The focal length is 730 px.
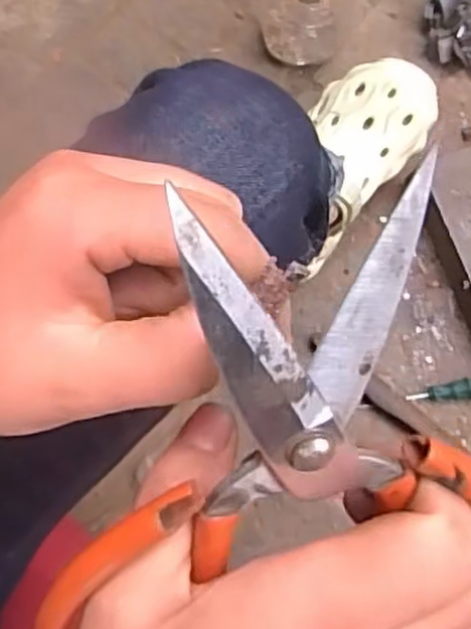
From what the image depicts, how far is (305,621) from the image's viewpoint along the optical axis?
20.2 cm

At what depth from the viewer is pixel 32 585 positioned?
55.2 cm

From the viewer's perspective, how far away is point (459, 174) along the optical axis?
0.736 metres

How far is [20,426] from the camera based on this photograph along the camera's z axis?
0.699 feet

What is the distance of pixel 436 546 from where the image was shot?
0.665 feet

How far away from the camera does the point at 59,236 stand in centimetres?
18.9

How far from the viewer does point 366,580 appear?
7.97 inches

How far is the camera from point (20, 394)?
20.4 centimetres

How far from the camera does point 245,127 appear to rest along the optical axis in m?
0.307
